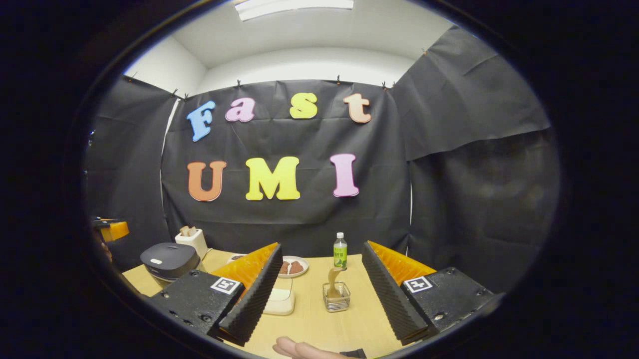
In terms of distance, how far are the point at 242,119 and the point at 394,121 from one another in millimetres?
1091

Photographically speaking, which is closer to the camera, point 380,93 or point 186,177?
point 186,177

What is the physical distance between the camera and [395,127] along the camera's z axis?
1017mm

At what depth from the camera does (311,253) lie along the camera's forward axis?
0.968 metres

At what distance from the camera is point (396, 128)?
3.331 feet

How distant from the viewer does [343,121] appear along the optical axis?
1.027m

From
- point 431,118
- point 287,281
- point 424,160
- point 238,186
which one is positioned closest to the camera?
point 287,281

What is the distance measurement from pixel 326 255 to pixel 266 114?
1.147 m

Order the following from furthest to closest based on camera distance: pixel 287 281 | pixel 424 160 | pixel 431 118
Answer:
1. pixel 424 160
2. pixel 431 118
3. pixel 287 281

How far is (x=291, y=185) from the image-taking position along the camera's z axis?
0.997 meters

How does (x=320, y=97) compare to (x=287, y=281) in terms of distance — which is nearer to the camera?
(x=287, y=281)

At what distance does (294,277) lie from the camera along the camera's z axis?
597 mm

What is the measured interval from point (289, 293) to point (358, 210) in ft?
2.332

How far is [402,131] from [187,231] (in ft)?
5.079

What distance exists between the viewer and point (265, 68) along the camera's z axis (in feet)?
3.368

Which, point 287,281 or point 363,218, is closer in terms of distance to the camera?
point 287,281

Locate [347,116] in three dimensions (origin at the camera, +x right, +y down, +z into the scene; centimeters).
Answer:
(19.6, -52.1, 103.4)

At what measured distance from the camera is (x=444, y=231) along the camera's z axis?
0.661 m

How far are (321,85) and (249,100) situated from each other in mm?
557

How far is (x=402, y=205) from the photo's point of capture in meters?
0.978

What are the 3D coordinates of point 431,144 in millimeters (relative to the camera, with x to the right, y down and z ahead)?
(651, -254, 754)

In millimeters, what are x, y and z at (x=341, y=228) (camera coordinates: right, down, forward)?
(141, 333, 987)

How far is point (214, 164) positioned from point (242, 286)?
110.3 centimetres
